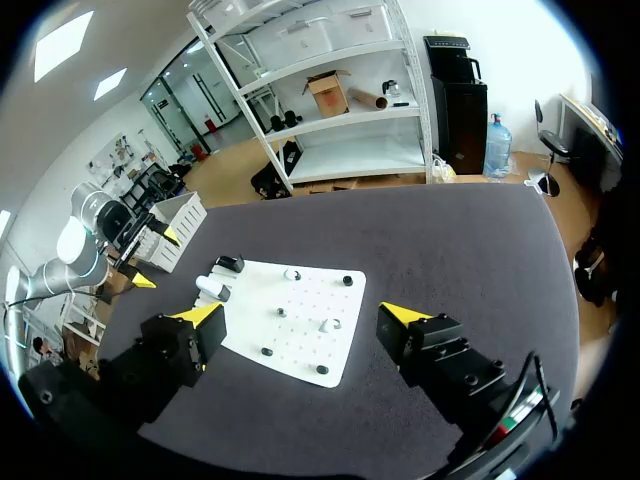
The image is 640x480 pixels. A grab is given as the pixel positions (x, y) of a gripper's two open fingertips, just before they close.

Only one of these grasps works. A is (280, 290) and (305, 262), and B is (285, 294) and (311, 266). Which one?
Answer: A

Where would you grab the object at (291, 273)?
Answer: [[287, 286], [299, 265]]

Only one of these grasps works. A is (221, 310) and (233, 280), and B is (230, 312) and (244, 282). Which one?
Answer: A

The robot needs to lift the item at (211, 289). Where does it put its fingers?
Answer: [[211, 303], [223, 281]]

